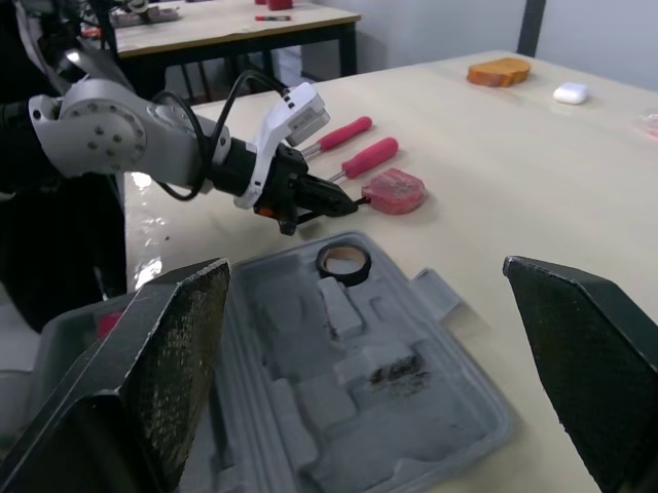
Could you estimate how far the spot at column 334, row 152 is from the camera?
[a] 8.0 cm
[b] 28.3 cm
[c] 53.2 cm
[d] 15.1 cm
c
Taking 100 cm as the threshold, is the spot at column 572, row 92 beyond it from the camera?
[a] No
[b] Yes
a
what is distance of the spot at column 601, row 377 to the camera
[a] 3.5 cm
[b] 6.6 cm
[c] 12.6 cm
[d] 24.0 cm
b
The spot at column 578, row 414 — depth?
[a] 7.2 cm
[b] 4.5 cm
a
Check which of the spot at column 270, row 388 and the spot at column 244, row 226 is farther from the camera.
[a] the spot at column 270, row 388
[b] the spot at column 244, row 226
b
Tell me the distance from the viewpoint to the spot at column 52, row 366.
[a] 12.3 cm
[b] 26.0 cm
b
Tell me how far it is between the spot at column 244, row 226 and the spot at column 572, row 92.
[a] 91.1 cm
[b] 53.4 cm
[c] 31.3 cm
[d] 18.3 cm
b
